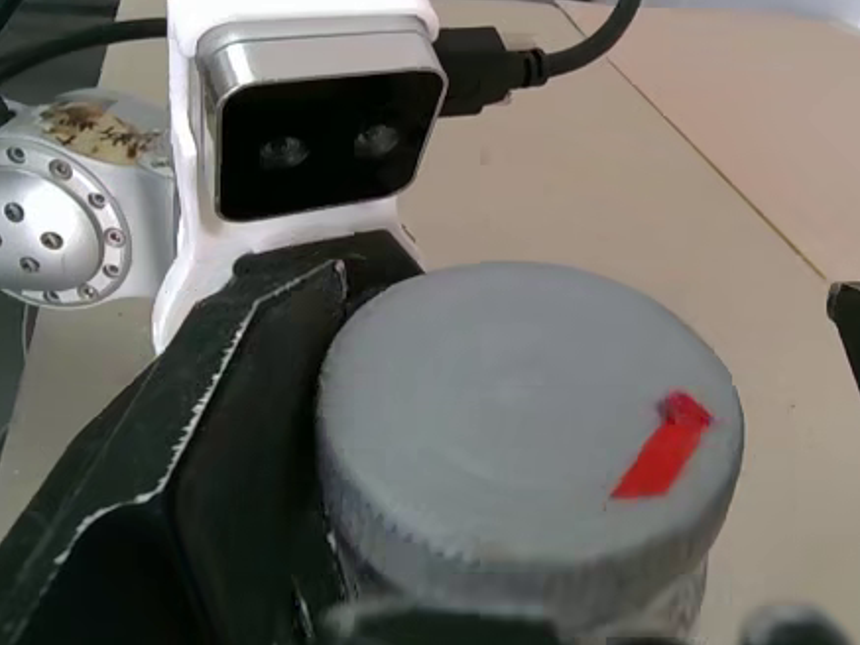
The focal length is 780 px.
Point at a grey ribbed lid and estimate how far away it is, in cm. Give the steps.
Location: (492, 394)
Edge pixels: (320, 404), (737, 476)
Span in pixels = sqrt((737 - 320)^2 + (476 - 404)^2) = 423 px
True span: about 4.5 cm
Depth = focal length * true span / span in pixels = 780 * 4.5 / 423 = 8.3 cm
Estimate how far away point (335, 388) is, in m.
0.08
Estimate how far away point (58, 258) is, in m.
0.22
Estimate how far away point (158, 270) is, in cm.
23.5
